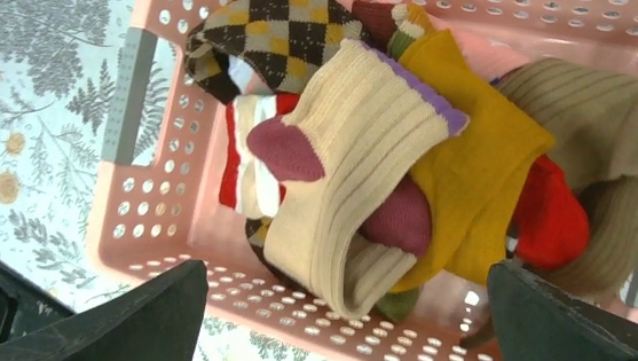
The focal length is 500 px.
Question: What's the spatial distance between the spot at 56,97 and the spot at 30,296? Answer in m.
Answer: About 0.169 m.

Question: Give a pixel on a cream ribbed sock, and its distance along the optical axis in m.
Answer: 362,135, 0.239 m

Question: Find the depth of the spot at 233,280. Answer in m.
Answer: About 0.317 m.

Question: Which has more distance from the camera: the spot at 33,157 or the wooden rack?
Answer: No wooden rack visible.

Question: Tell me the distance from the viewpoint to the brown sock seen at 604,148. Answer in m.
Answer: About 0.224 m.

